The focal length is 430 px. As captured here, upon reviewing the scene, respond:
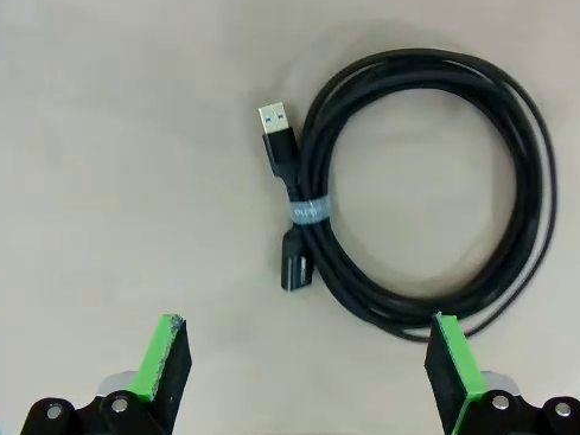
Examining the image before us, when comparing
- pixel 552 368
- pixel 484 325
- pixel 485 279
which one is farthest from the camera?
pixel 552 368

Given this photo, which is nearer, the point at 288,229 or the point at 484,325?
the point at 288,229

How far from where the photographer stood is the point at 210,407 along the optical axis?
269 millimetres

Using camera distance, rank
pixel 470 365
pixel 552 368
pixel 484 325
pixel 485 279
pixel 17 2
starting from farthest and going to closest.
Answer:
pixel 552 368
pixel 484 325
pixel 485 279
pixel 17 2
pixel 470 365

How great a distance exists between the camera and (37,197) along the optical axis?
0.697ft

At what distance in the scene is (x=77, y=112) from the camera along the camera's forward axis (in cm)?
19.7

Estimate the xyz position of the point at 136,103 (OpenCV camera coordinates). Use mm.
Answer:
(-76, -57, 198)

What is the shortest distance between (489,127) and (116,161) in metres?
0.197

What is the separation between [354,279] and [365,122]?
82 millimetres

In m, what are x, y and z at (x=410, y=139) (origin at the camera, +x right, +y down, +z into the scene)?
(0.062, -0.040, 0.209)

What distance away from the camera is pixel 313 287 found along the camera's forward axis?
23.7 cm

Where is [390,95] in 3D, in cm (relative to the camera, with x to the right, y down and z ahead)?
(5.0, -6.0, 20.1)

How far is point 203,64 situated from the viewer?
193mm

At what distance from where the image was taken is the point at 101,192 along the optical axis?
21.3 centimetres

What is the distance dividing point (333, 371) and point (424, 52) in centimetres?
19.5

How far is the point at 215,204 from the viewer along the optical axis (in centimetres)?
21.8

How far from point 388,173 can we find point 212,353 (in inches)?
5.92

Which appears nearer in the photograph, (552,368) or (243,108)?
(243,108)

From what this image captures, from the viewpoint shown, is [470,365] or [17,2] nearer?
[470,365]

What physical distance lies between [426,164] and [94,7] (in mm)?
189

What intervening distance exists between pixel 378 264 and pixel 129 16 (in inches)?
7.32

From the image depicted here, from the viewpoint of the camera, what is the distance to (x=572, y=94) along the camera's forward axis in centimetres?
20.1

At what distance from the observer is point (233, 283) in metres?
0.235
